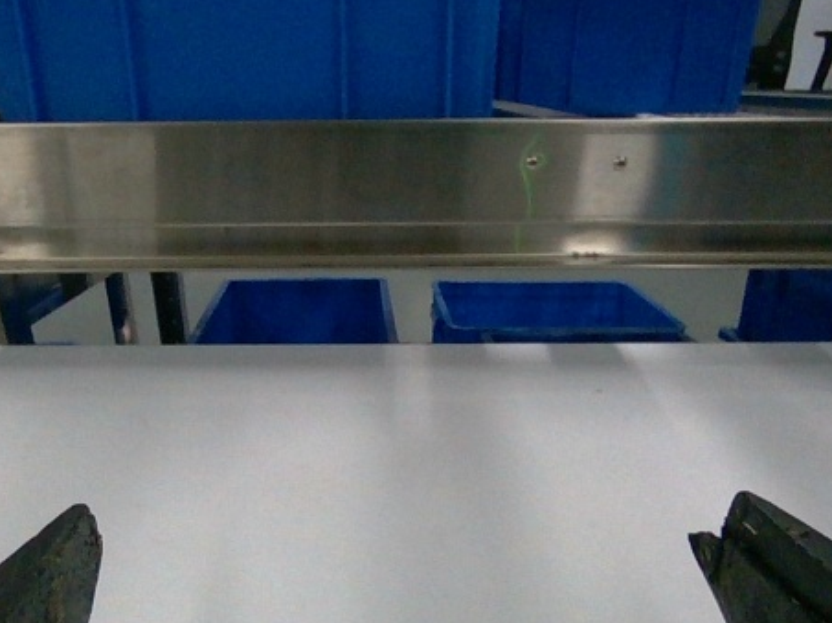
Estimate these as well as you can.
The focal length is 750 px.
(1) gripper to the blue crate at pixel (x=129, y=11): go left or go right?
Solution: left
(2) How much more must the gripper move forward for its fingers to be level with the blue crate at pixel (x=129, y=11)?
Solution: Approximately 42.6 cm.
